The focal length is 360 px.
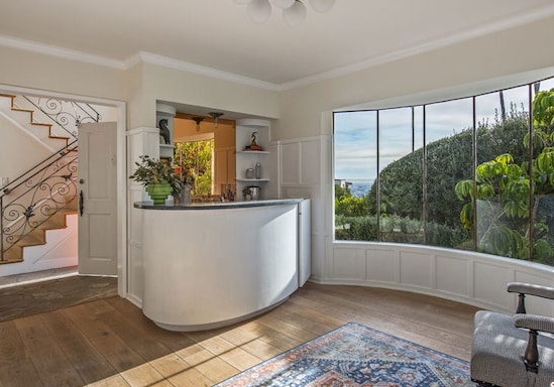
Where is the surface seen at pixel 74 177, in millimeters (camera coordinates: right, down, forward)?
(-3693, -285, 6623)

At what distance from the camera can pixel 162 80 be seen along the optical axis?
4.09 metres

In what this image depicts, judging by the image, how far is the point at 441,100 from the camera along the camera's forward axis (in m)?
4.35

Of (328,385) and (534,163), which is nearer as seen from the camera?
(328,385)

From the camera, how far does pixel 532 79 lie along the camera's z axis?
3433mm

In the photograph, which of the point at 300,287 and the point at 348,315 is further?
the point at 300,287

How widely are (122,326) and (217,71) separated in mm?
3091

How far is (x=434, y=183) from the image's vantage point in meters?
4.50

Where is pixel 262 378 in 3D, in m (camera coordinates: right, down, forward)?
(-0.10, 1.28, 2.52)

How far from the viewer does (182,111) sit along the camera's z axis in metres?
4.74

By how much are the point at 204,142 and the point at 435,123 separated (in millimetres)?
3942

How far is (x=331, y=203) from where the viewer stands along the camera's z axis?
486 centimetres

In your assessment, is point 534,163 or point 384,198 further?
point 384,198

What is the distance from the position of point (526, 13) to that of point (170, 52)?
3.39 metres

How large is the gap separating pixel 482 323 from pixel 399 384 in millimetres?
693

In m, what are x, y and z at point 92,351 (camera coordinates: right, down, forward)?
(-1.50, 1.28, 2.96)

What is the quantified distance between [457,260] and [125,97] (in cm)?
425

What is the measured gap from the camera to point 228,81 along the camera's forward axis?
474 centimetres

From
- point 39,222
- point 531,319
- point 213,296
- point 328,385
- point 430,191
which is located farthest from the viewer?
point 39,222

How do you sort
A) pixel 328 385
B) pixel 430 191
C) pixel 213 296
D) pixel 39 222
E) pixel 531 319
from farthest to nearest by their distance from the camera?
pixel 39 222 → pixel 430 191 → pixel 213 296 → pixel 328 385 → pixel 531 319

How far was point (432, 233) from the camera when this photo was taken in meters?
4.50

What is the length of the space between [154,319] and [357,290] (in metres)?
2.44

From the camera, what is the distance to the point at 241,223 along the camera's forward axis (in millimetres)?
3462
